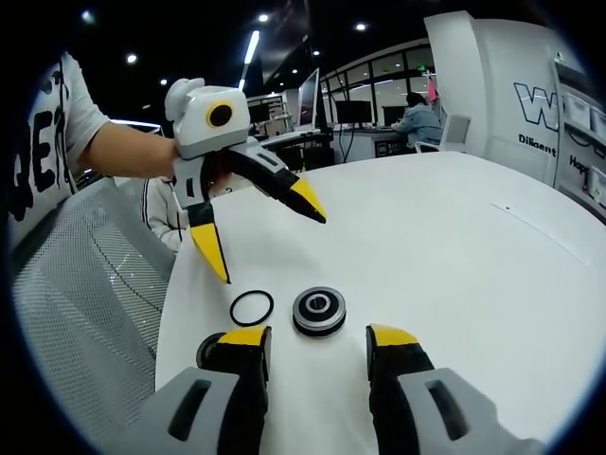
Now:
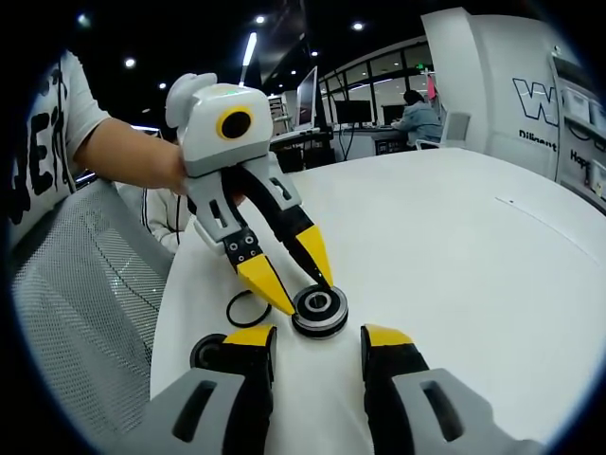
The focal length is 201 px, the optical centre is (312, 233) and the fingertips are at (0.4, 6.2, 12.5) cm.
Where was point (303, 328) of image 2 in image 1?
[303, 328]
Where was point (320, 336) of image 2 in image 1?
[319, 335]
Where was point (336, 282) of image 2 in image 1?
[335, 284]
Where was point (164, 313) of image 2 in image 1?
[168, 312]
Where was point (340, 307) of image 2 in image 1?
[338, 309]
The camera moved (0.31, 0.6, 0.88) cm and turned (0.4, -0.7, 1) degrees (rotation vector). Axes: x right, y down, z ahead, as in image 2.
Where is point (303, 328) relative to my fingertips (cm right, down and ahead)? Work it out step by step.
In image 1: (303, 328)
Lens distortion: small
Corrected for the turn = (303, 328) rotated by (-0.4, 0.7, -1) degrees = (307, 330)
Shift in x = 307 − 303 = 4 px, too small to triangulate
Estimated depth ≈ 13.3 cm
Right of the camera ≈ -0.7 cm
Down from the camera ≈ 6.8 cm
Offset = (right, down, depth) − fingertips = (-0.7, 6.8, 13.3) − (0.4, 6.2, 12.5) = (-1.1, 0.6, 0.8) cm
Is that point where the fingertips would close? maybe
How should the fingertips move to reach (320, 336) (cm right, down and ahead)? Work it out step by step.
In image 1: (319, 335)
Lens distortion: small
Corrected for the turn = (319, 335) rotated by (-0.4, 0.7, -1) degrees = (323, 337)
Shift in x = 323 − 320 = 3 px, too small to triangulate
Estimated depth ≈ 13.2 cm
Right of the camera ≈ 0.6 cm
Down from the camera ≈ 7.4 cm
Offset = (right, down, depth) − fingertips = (0.6, 7.4, 13.2) − (0.4, 6.2, 12.5) = (0.2, 1.2, 0.7) cm
Is that point where the fingertips would close? maybe
